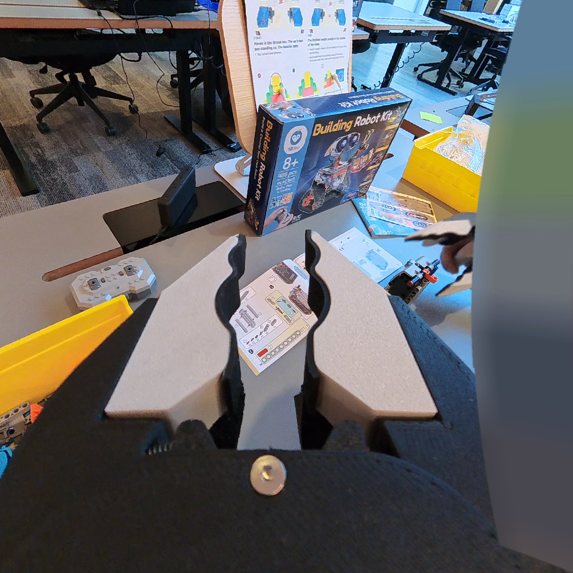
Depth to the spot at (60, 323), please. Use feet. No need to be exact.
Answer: 1ft
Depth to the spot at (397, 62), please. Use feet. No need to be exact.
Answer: 10ft
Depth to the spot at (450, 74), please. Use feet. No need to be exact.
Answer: 14ft
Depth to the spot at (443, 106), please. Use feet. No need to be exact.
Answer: 4ft
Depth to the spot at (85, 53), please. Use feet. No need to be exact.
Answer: 4ft
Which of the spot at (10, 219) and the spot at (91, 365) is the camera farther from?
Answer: the spot at (10, 219)
